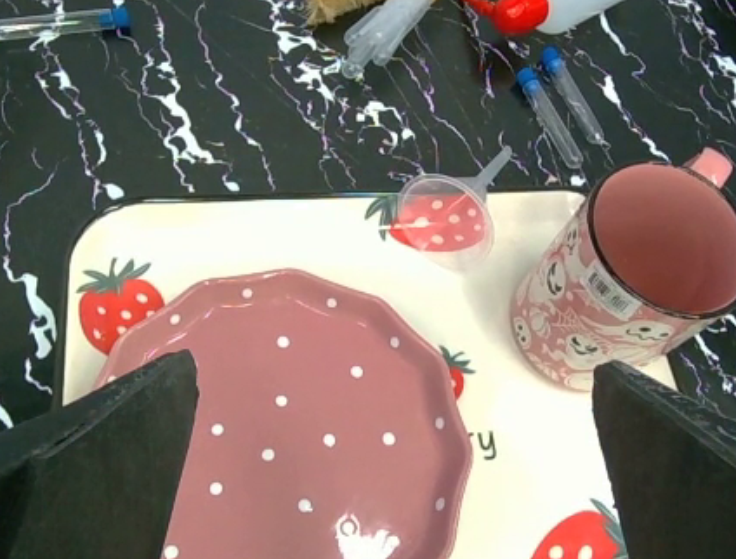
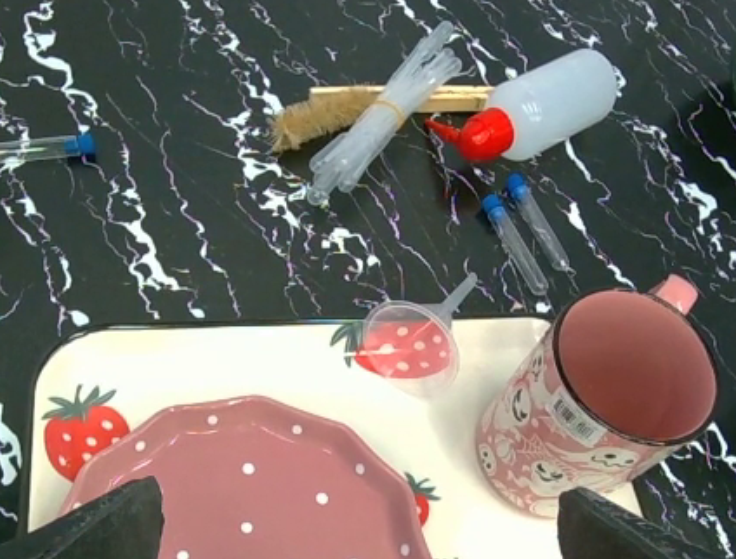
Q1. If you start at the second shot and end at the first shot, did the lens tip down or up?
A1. Down.

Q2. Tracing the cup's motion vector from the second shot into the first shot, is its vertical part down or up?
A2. Up.

